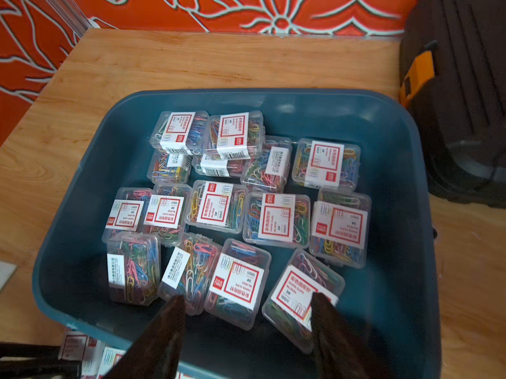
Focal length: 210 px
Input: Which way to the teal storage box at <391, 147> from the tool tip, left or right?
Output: Right.
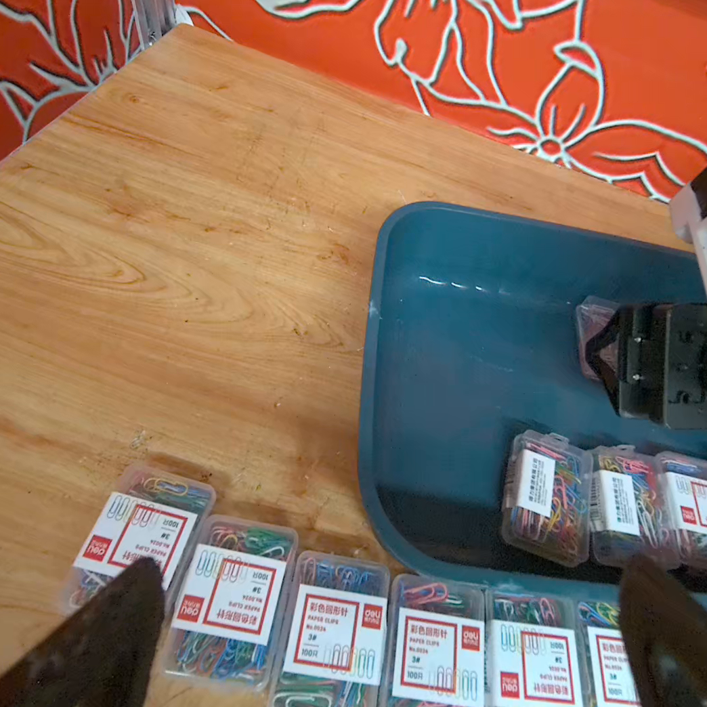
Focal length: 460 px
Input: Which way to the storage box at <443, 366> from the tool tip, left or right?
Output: Right.
